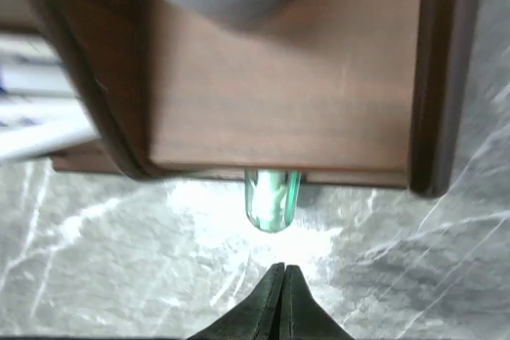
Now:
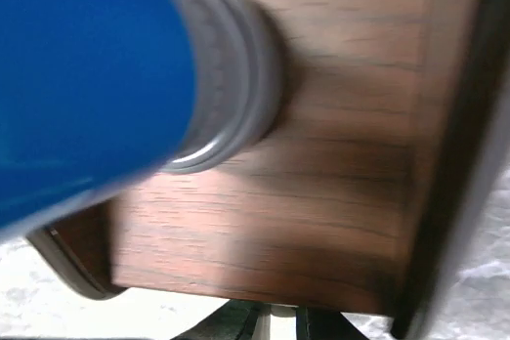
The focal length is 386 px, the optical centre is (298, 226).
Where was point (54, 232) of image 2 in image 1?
[103, 86]
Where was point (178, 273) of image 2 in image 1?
[209, 143]
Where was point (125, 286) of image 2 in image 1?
[163, 168]
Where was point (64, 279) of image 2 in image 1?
[110, 147]
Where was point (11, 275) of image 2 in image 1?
[68, 235]
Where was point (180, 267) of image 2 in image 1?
[211, 136]
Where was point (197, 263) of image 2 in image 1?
[227, 130]
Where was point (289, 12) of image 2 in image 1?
out of view
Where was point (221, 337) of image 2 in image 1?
on the gripper
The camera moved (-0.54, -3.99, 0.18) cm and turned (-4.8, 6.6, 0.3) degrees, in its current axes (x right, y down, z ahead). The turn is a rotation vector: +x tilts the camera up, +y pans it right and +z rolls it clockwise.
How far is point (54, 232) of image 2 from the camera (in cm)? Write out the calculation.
Same point in image 1: (103, 86)
Lens distortion: small
Corrected for the turn = (103, 86) rotated by (4.8, -6.6, -0.3) degrees = (34, 38)
Shift in y = 38 - 232 = -194 px
Pixels from centre = 38 - 226 = -188 px
Depth = (focal length * move down - pixels from centre * move ahead) / shift = (386 * (-3.99) - (-188) * 0.18) / (-194) = (-1540.14 - (-33.84)) / (-194) = -1506.3 / (-194) = 7.8 cm
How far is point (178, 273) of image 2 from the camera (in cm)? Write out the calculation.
Same point in image 1: (209, 143)
Lens distortion: small
Corrected for the turn = (209, 143) rotated by (4.8, -6.6, -0.3) degrees = (157, 105)
Shift in y = 105 - 273 = -168 px
Pixels from centre = 105 - 226 = -121 px
Depth = (focal length * move down - pixels from centre * move ahead) / shift = (386 * (-3.99) - (-121) * 0.18) / (-168) = (-1540.14 - (-21.78)) / (-168) = -1518.36 / (-168) = 9.0 cm
